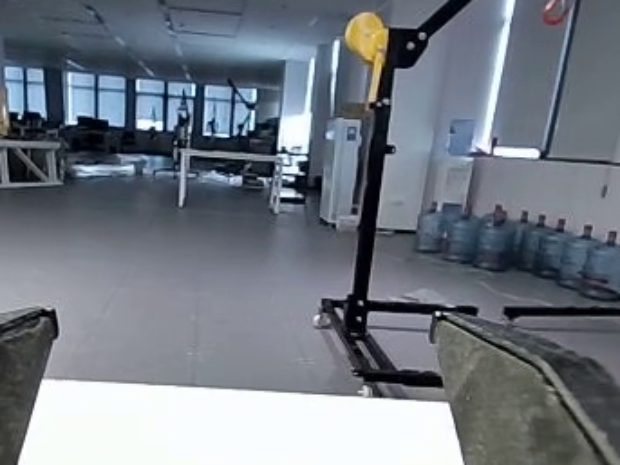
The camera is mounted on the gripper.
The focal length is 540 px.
What margin of depth does the point at column 358, row 442 have over the point at column 470, row 337, in centimetres?
My estimate is 29.1 centimetres.
what is distance of the point at column 469, row 375 to the camera
(in centimetres)
It's 8.7 centimetres away.
Of the point at column 394, row 420 and the point at column 169, row 433, which lies nearer to the camera?
Pretty sure it's the point at column 169, row 433.
Which object has the greater depth, the point at column 396, row 440 or the point at column 610, row 404?
Probably the point at column 396, row 440.
In the actual world, the point at column 610, row 404 is how far from the point at column 394, row 420, in centimetres?
The distance is about 37.4 centimetres.
